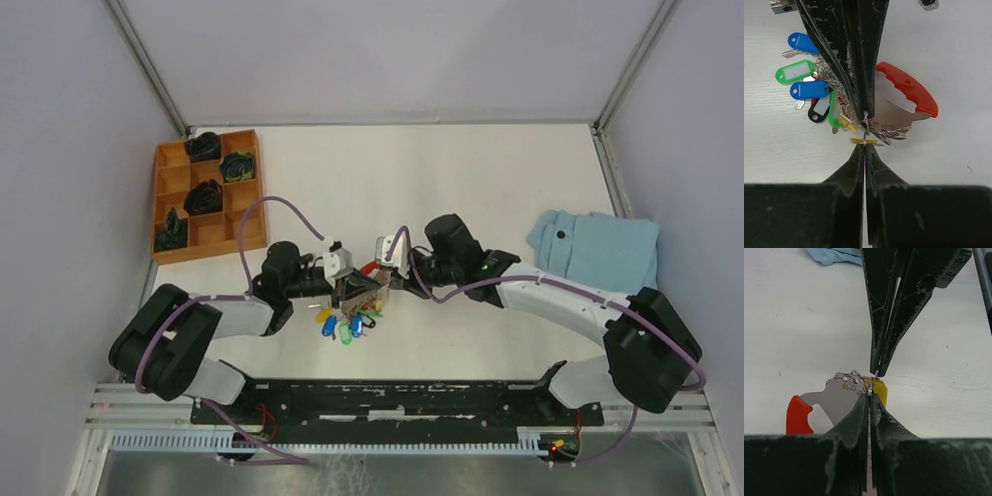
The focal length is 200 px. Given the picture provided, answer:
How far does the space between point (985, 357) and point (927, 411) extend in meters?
0.127

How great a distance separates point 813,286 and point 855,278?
3.37 inches

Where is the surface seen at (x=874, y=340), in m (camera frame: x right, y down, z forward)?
(0.005, -0.020, 0.132)

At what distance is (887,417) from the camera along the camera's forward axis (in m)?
0.098

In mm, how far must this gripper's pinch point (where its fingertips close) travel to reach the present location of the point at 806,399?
53

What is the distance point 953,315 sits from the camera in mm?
341

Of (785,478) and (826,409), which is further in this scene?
(826,409)

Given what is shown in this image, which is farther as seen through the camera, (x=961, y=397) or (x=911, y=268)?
(x=961, y=397)

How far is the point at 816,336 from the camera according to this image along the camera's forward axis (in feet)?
1.058

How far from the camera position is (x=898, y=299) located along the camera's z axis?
4.32 inches

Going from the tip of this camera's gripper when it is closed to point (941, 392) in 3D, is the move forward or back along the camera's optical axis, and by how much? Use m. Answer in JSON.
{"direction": "forward", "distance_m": 0.111}

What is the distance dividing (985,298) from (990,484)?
0.424 m

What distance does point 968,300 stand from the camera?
36.2 cm

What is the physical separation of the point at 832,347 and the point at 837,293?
0.133m

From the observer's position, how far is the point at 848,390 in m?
0.152

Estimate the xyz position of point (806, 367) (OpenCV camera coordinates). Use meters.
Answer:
(-0.088, -0.006, 0.289)

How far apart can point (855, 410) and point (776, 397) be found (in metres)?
0.192

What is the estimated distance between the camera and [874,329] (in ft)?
0.417

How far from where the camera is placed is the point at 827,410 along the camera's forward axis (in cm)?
16.0

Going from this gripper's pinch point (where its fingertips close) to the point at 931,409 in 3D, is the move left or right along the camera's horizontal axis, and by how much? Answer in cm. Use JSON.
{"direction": "right", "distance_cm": 7.8}

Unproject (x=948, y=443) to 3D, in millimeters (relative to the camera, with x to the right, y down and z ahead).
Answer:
(13, 12, 33)

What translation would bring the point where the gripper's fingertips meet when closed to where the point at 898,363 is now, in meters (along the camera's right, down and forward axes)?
(0.042, -0.032, 0.140)

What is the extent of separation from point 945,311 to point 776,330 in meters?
0.288

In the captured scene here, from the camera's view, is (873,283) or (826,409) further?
(826,409)

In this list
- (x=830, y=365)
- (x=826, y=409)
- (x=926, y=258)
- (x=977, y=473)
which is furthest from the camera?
(x=830, y=365)

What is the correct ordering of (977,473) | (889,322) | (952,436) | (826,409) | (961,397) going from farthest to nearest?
(961,397), (952,436), (826,409), (889,322), (977,473)

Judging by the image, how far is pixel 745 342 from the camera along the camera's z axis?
0.319 meters
